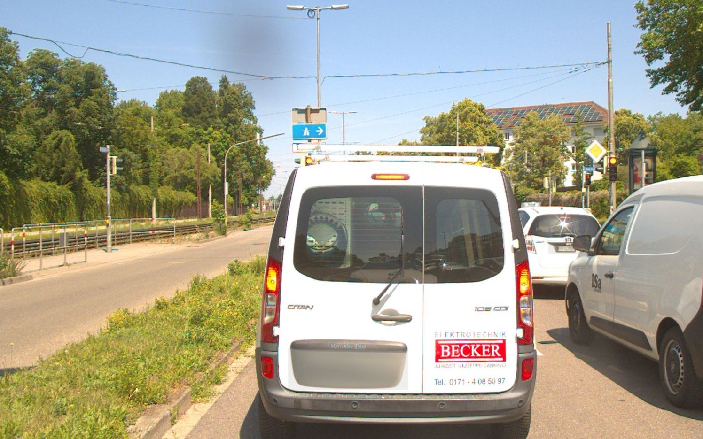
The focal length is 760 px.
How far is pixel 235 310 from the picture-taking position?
9.05 metres

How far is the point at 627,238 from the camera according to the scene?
7.22 metres

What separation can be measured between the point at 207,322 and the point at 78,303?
206 inches

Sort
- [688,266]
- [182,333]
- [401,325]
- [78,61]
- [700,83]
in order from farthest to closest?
1. [78,61]
2. [700,83]
3. [182,333]
4. [688,266]
5. [401,325]

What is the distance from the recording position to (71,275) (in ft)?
60.3

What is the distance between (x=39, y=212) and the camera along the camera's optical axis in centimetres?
5105

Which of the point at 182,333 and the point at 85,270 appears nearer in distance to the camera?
the point at 182,333

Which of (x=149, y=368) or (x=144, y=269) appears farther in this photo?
(x=144, y=269)

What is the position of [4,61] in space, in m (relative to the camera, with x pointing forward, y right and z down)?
(44.35, -19.80, -8.60)

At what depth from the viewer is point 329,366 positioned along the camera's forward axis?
4364 mm

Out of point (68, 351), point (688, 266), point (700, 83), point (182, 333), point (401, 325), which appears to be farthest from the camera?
point (700, 83)

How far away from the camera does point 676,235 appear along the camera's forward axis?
6087 mm

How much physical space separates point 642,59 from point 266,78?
22.2m

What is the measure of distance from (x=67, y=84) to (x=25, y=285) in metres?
56.6

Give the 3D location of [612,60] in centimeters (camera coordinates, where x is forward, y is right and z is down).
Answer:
(3980, 1394, -810)

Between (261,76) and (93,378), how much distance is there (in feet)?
77.2

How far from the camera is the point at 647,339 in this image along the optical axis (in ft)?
21.5

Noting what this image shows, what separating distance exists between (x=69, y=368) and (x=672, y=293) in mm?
5049

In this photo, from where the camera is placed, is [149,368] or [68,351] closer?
[149,368]

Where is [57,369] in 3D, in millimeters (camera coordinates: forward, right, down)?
(6548, -2469, 1198)

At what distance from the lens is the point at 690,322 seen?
223 inches

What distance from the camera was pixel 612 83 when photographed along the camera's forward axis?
39873 mm

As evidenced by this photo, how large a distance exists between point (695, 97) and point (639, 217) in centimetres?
4166
